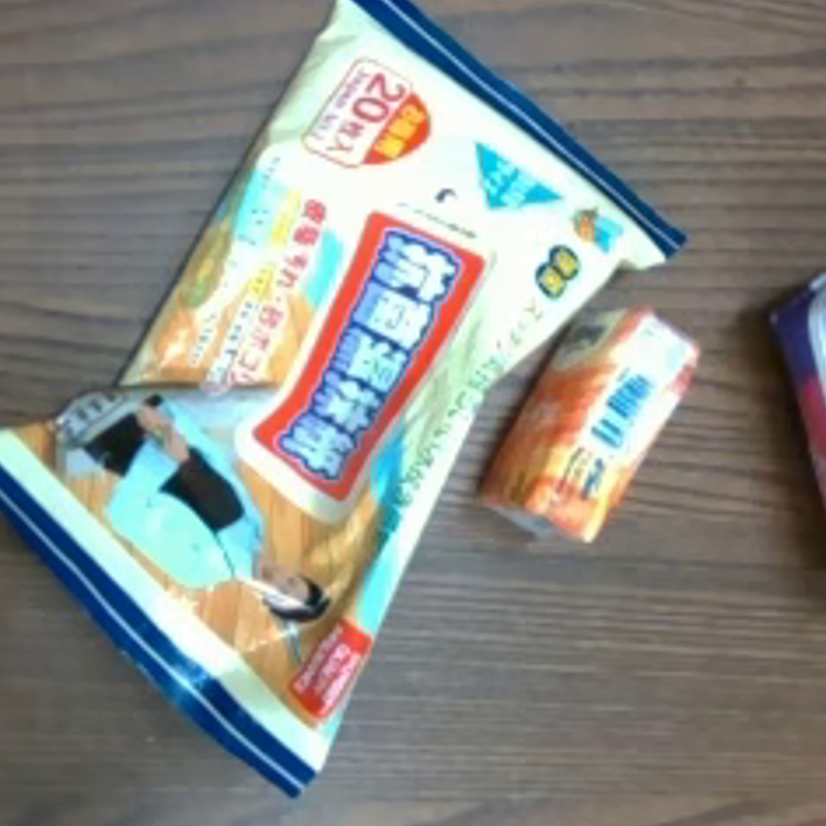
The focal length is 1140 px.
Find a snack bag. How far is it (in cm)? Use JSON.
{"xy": [215, 495], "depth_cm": 33.3}
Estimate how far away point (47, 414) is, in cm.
36.2
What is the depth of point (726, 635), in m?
0.42
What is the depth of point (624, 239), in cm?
38.2
